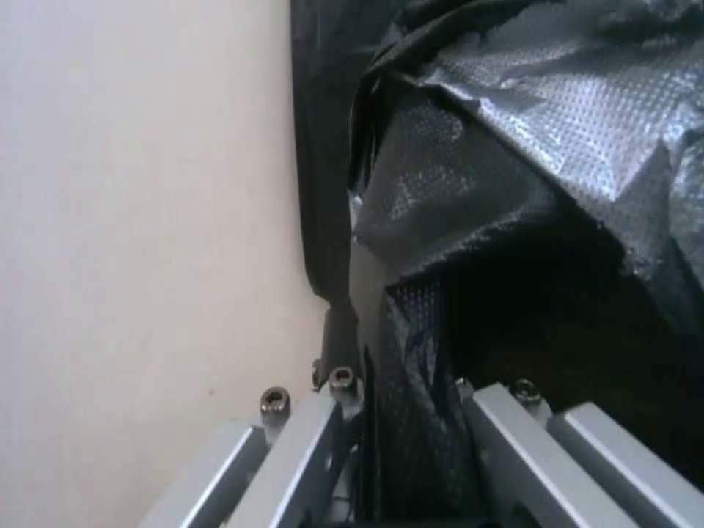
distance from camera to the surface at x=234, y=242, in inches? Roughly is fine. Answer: Approx. 13 in
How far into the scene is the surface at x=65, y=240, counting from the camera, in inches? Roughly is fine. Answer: Approx. 12 in
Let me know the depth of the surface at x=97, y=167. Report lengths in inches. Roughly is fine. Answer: Approx. 12 in
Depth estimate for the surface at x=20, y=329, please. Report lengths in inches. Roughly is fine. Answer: Approx. 13 in
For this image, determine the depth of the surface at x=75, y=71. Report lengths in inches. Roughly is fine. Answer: Approx. 11 in
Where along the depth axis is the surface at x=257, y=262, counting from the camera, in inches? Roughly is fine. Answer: Approx. 14 in
